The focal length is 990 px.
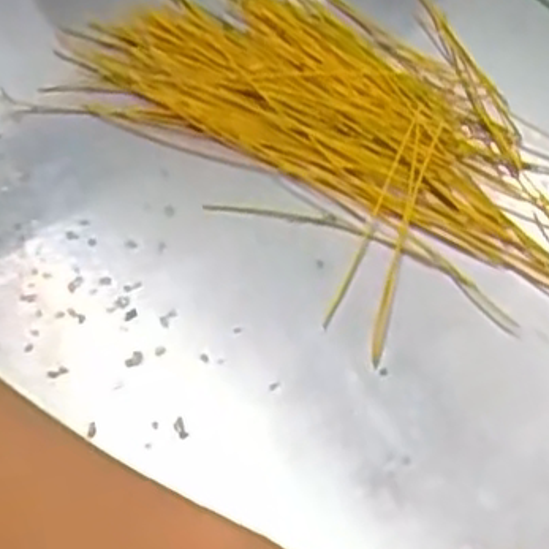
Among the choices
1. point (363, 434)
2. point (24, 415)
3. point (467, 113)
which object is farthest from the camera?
point (467, 113)

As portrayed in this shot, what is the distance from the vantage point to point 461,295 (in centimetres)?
30.9

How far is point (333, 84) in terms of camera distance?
1.177ft

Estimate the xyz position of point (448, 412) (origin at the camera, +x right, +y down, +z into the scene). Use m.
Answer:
(0.050, 0.040, 0.286)

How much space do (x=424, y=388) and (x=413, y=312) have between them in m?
0.027

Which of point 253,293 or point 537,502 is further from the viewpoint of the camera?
point 253,293

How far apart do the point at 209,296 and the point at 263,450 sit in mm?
55

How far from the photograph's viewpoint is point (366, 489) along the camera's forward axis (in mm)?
274

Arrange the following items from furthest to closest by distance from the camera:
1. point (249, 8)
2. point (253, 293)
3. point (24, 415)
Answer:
point (249, 8), point (253, 293), point (24, 415)

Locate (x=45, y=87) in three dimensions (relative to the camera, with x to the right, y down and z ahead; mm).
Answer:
(-87, -71, 383)

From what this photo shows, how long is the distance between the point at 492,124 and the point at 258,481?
15.7 centimetres

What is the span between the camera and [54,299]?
0.320 m

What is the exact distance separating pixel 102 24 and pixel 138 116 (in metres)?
0.054

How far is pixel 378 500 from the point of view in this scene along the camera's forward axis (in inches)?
10.69

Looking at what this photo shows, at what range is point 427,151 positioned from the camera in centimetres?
33.9

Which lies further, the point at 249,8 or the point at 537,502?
the point at 249,8

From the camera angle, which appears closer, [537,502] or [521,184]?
[537,502]

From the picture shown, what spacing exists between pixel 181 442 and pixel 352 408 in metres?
0.049

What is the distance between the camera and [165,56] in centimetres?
38.2

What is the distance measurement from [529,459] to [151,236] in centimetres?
14.1

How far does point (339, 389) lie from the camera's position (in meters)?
0.293

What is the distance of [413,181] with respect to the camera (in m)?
0.333

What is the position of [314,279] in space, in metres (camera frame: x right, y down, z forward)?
(0.013, 0.001, 0.317)
